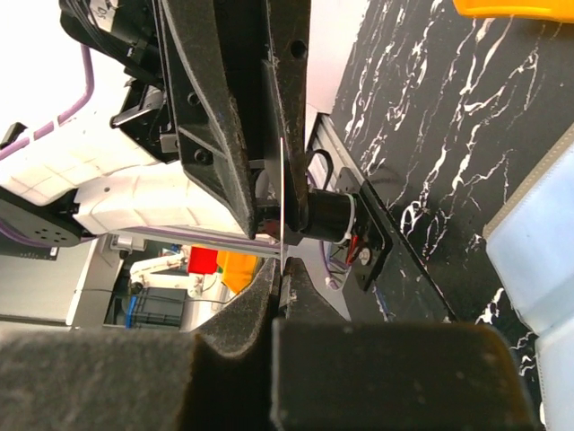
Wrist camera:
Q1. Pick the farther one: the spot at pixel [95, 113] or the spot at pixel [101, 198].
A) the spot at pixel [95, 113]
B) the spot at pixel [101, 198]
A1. B

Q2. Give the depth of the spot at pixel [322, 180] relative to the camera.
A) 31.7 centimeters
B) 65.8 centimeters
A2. B

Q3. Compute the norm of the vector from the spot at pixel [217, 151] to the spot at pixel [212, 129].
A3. 1.5 centimeters

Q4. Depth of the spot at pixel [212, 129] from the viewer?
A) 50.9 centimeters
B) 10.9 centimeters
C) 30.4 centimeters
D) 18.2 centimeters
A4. D

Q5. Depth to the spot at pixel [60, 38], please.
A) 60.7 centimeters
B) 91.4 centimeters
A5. A

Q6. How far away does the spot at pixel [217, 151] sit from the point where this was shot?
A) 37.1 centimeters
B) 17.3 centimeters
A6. B

